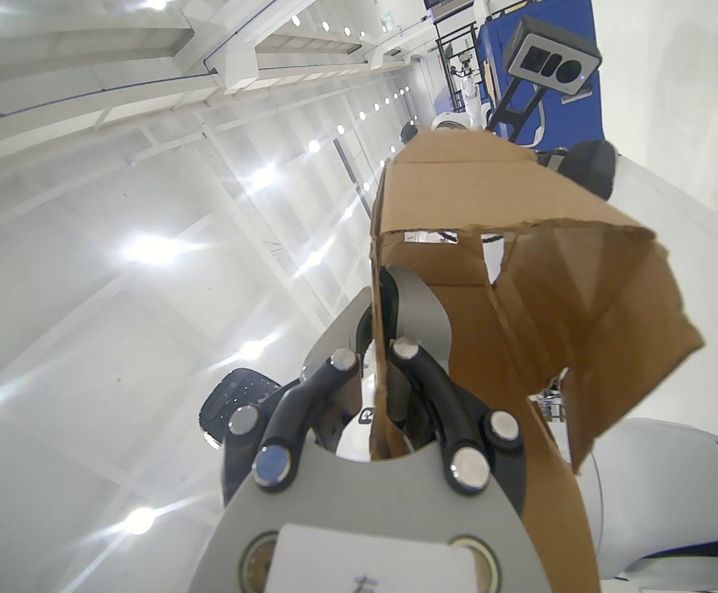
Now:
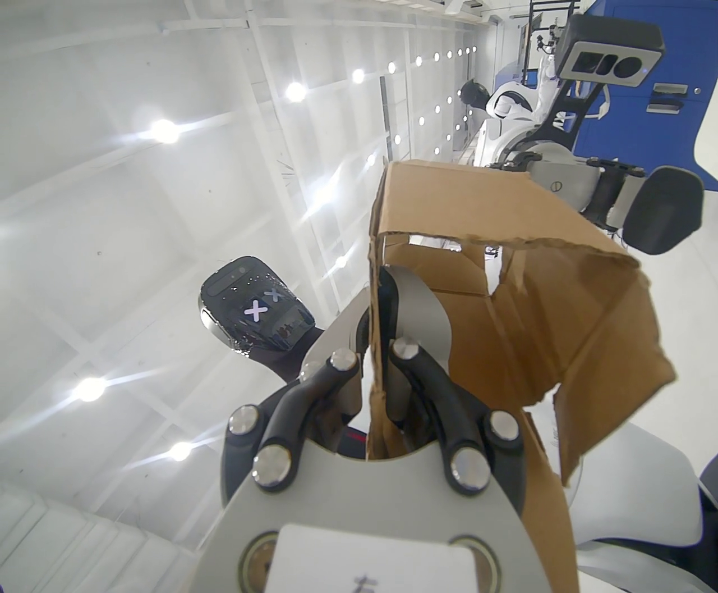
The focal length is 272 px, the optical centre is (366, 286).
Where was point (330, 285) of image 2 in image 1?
hidden
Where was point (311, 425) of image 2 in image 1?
on the gripper
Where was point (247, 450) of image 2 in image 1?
on the gripper
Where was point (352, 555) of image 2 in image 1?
on the gripper
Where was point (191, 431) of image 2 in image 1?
hidden
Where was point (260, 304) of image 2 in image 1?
hidden
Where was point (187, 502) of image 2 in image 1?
out of view
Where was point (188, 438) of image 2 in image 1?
hidden
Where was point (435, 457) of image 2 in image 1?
on the gripper
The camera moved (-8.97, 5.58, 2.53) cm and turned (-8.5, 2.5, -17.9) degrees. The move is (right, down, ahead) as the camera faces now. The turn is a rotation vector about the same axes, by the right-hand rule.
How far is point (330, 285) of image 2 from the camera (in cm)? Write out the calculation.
In image 1: hidden, so can't triangulate
Depth ≈ 520.1 cm
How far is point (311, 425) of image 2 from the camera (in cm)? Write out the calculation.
In image 1: it moves with the camera, so can't triangulate
Depth ≈ 7.2 cm
